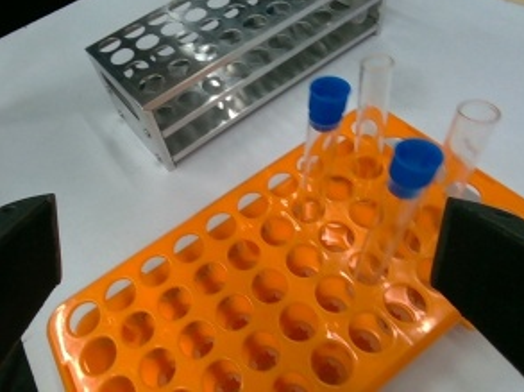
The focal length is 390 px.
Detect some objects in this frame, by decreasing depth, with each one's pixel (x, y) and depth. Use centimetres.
- clear open test tube: [374, 90], 19.0 cm
- blue-capped test tube: [328, 95], 15.6 cm
- clear open test tube: [474, 122], 15.2 cm
- blue-capped test tube: [415, 163], 13.3 cm

